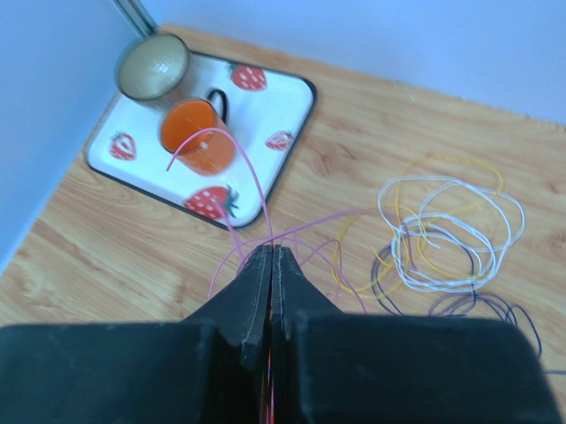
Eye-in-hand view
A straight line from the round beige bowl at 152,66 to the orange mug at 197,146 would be 19.7 centimeters long.
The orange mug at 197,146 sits 53.8 centimeters from the camera.
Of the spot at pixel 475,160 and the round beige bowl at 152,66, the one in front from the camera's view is the spot at pixel 475,160.
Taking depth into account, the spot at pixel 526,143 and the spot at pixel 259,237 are 37.4 centimeters apart.
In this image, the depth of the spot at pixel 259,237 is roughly 54.0 centimeters.
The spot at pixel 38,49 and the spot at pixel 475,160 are 68.5 centimeters apart.
